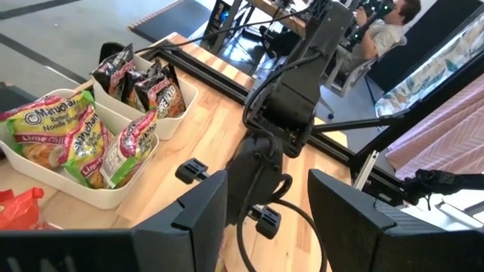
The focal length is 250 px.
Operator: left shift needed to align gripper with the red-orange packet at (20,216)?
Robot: Yes
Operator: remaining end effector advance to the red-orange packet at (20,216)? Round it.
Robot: 10 centimeters
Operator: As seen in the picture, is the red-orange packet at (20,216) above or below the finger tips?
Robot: Below
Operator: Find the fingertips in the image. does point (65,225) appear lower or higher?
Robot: Lower
